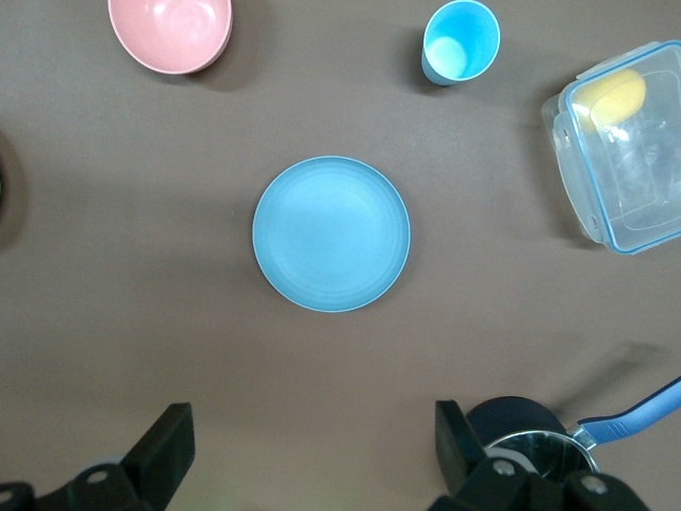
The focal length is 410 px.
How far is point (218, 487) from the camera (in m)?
0.624
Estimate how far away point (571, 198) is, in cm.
47.7
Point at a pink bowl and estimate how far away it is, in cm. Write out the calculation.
Pixel: (170, 32)
Edges: (117, 37), (229, 37)
Apparent span = 229 - 117 = 112 px
Physical span ~ 12.4 cm
Distance = focal length * physical span / apparent span = 410 * 12.4 / 112 = 45.4 cm
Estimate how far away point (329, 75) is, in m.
0.501
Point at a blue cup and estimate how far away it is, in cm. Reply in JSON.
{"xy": [459, 40], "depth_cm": 47.9}
